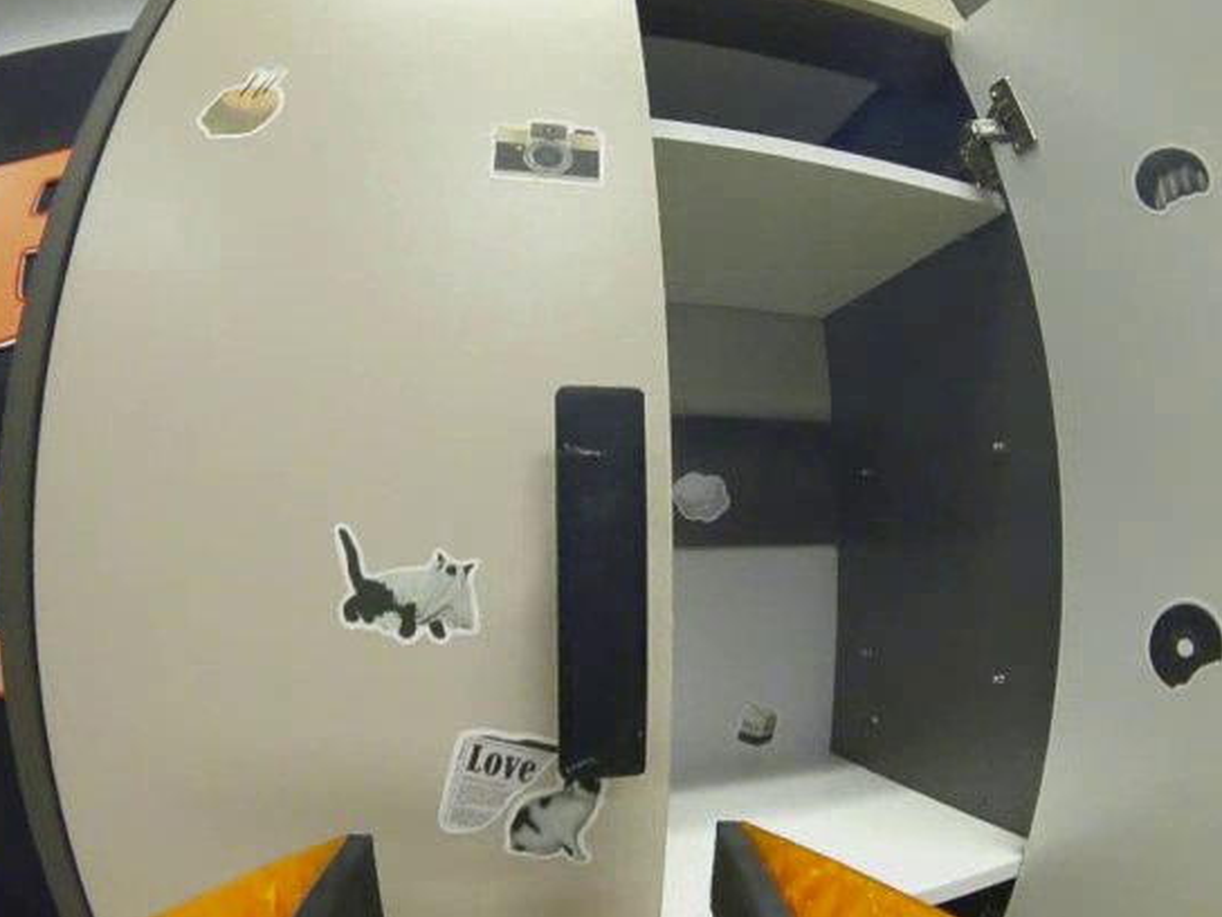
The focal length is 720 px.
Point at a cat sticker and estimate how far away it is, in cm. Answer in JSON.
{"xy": [409, 601], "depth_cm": 25.5}
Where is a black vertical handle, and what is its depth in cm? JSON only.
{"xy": [598, 410], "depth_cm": 23.0}
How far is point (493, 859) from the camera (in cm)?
25.5
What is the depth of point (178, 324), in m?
0.25
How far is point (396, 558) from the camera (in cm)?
25.6
